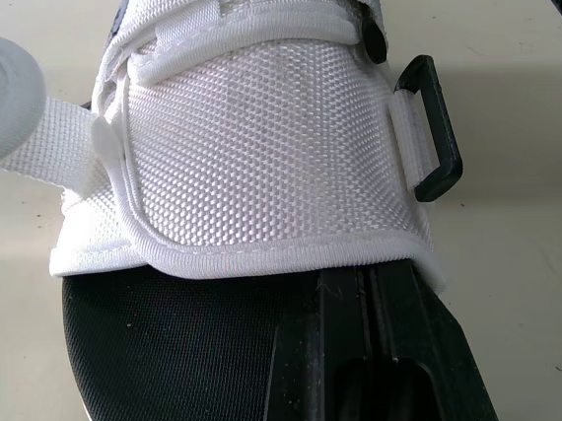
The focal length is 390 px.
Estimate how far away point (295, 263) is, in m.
0.069
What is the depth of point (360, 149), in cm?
8.4
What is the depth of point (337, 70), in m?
0.090
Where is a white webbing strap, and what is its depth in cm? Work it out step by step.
Position in the image: (57, 158)
Edges: (41, 180), (67, 103)
Apparent size = √((67 − 41)² + (180 − 103)²) = 81 px
Real size ≈ 1.9 cm
Distance from the camera = focal length × real size ÷ apparent size = 390 × 1.9 ÷ 81 = 9.1 cm
